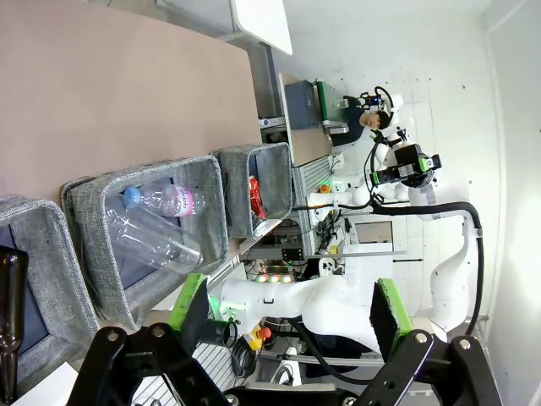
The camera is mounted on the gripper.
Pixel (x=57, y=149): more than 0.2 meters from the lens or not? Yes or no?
Yes
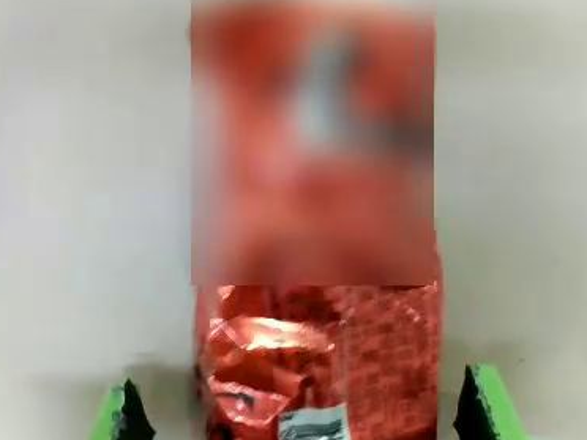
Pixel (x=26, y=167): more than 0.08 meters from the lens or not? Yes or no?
Yes
